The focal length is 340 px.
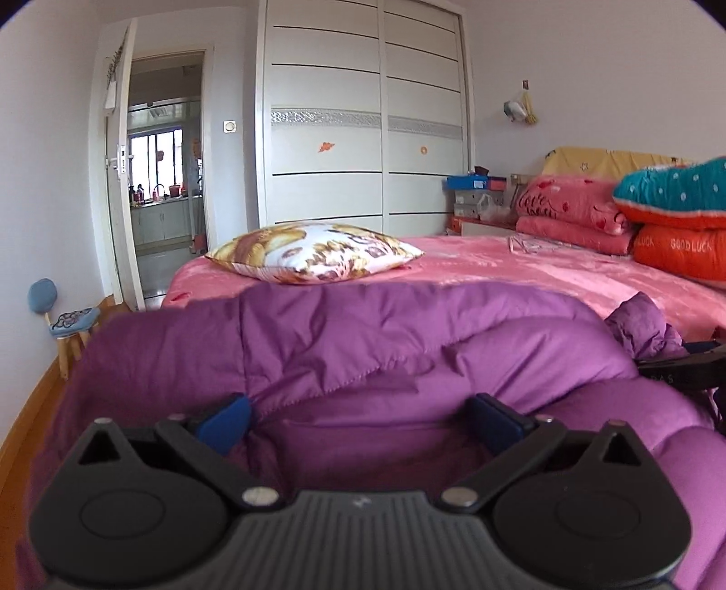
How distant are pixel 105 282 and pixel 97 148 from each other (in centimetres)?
98.2

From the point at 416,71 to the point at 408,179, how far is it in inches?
32.17

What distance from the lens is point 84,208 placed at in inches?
63.11

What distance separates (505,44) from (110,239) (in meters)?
3.069

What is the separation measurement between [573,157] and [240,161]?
2.092 m

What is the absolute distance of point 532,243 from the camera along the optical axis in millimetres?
1218

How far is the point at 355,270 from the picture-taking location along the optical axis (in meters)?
0.632

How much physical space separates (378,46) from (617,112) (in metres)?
1.534

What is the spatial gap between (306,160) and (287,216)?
36.5 cm

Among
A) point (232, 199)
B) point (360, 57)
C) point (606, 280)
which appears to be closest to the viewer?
point (606, 280)

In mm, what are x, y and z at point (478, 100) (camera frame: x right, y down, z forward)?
(854, -1568, 1989)

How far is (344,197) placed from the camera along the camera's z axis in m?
2.029

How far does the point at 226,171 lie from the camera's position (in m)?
2.048

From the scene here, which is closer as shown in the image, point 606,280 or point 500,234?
point 606,280

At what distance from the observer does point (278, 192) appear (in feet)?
6.158

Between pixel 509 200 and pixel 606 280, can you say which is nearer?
pixel 606 280

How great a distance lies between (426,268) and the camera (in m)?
0.754

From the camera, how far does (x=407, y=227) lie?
7.411 ft

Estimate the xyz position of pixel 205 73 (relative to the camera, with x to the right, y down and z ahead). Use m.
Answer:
(-1.067, -1.676, 1.703)

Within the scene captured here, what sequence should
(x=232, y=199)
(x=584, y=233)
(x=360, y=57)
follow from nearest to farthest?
(x=584, y=233) → (x=360, y=57) → (x=232, y=199)

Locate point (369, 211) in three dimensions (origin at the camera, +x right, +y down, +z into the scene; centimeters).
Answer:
(5.6, -67.7, 212.3)

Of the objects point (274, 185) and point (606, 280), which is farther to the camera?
point (274, 185)

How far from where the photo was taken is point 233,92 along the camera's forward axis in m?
1.835
